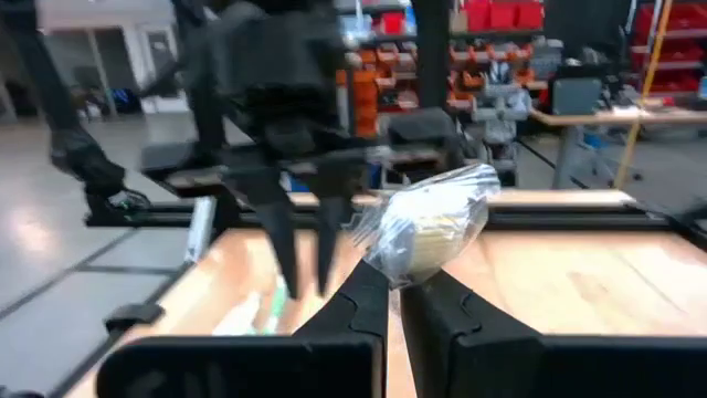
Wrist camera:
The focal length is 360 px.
Query: Please report the distance between the lens and the surface at (515, 76).
Result: 1953 millimeters
Query: Is it more than 45 millimeters from the camera to the surface at (405, 322)?
Result: Yep
Query: Please identify which of the surface at (678, 207) and the surface at (48, 232) is nearest the camera.
Result: The surface at (678, 207)
